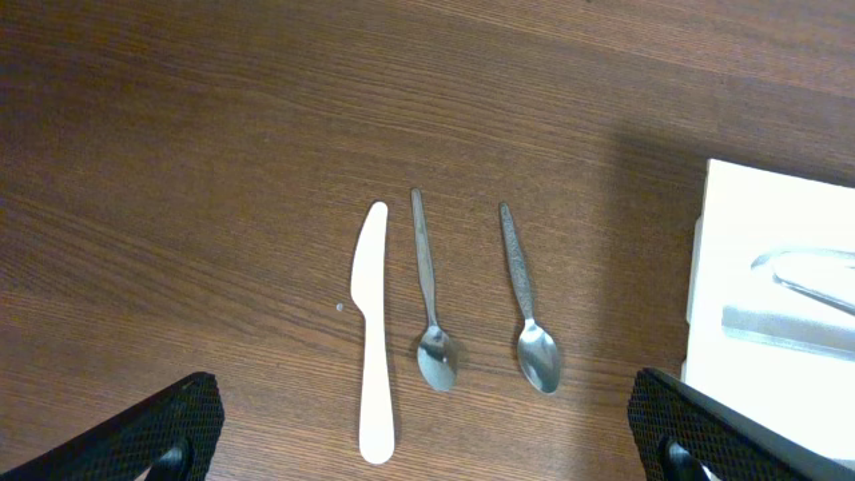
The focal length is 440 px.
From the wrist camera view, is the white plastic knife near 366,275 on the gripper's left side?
Yes
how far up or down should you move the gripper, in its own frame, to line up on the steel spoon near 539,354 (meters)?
It's 0.128m down.
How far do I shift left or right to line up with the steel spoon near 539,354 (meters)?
About 0.076m to the right, I think.
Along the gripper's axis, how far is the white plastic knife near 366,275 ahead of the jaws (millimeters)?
Roughly 192mm ahead of the tips.
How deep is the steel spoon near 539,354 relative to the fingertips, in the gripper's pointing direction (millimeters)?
About 162mm, forward only.
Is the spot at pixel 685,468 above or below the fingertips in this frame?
In the frame, the spot at pixel 685,468 is below the fingertips.
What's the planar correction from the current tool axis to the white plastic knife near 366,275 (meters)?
Move 0.043m to the left and 0.083m down.
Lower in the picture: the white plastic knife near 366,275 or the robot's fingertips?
The robot's fingertips are lower in the picture.
